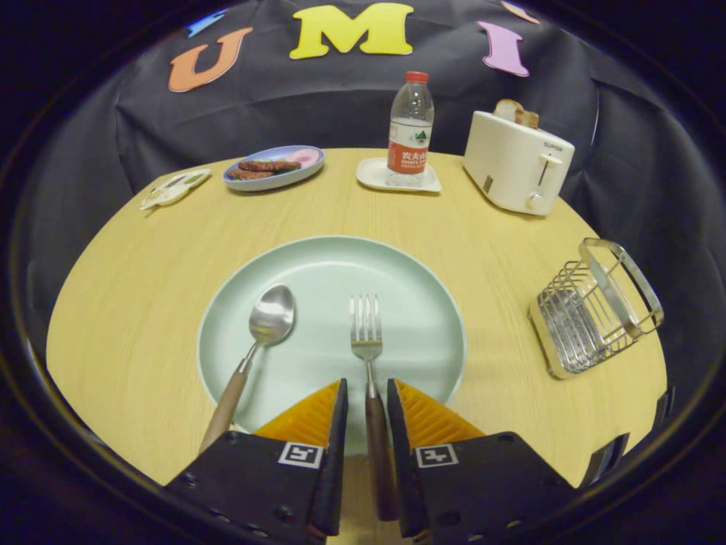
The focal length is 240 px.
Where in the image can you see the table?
(132, 302)

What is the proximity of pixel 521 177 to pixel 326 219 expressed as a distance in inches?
11.60

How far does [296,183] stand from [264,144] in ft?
1.231

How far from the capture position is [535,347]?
6.75 inches

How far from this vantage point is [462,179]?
0.420 metres

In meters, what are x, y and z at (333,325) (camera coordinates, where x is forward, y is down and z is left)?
(0.192, 0.049, 0.024)

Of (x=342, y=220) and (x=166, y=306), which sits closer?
(x=166, y=306)

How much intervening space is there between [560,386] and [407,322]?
16.4 centimetres

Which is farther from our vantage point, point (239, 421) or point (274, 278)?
point (274, 278)

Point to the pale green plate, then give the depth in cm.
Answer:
(403, 266), 21.7 cm

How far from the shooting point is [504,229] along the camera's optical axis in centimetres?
30.5

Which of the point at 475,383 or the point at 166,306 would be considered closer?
the point at 475,383

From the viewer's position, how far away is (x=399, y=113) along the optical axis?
0.265 metres

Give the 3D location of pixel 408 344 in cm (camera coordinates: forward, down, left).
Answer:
(17.8, 6.3, -3.5)

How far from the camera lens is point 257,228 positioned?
300mm

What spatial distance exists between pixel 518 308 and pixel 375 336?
0.148m

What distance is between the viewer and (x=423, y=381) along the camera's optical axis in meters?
0.153

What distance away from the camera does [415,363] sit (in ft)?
0.541

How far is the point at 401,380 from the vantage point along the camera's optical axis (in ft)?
0.511
